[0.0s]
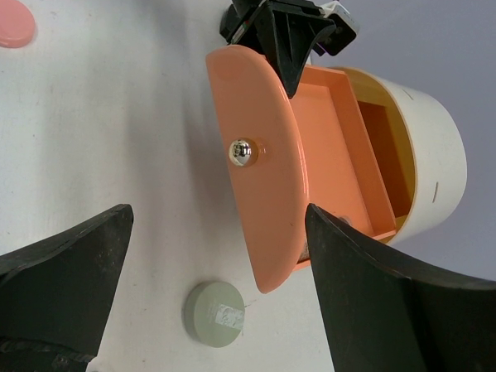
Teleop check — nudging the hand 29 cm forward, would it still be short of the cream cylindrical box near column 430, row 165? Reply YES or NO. NO
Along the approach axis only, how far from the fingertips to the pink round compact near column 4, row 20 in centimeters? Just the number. 26.6
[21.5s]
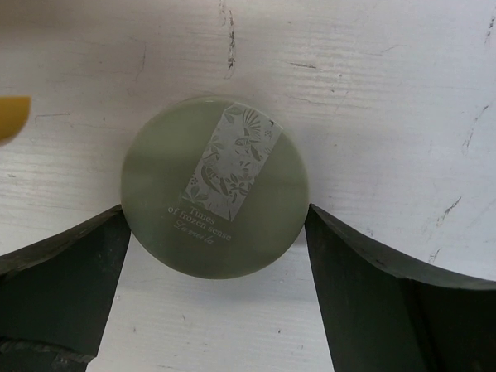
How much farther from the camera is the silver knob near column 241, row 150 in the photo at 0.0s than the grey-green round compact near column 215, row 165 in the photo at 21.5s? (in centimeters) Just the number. 12.9
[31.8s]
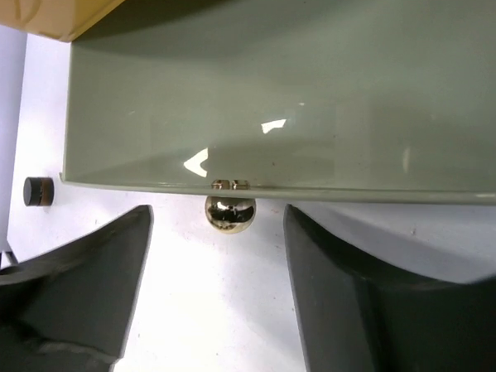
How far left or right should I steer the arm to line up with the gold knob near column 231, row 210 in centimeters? right 0.6
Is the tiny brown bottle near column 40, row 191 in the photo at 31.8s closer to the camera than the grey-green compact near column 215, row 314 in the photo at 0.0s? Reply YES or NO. NO
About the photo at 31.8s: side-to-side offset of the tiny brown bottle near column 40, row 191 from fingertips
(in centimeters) left 28.6
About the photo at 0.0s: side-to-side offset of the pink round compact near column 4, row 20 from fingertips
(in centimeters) left 24.0
